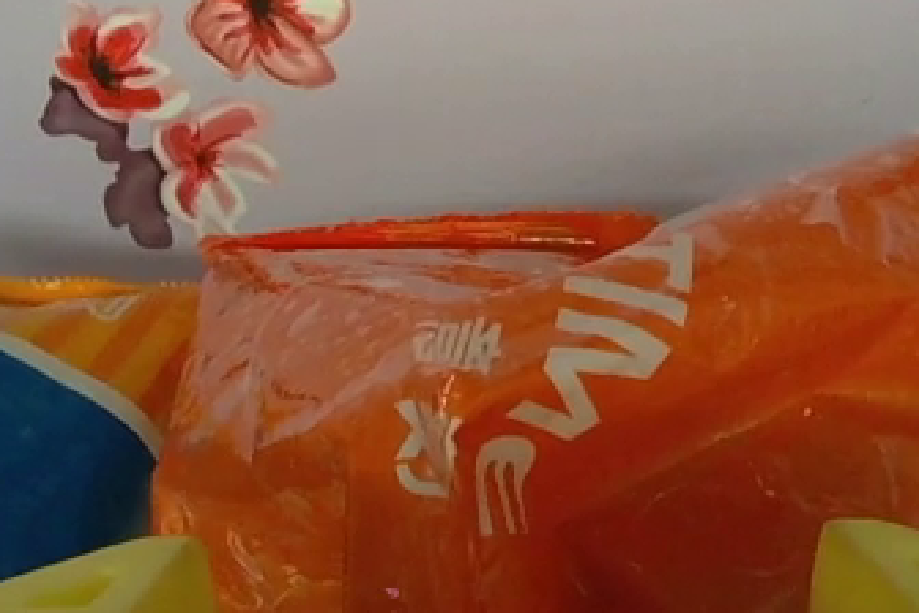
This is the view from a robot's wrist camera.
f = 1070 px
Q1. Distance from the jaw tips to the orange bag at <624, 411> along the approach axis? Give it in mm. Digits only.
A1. 39

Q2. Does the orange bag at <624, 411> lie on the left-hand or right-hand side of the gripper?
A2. right

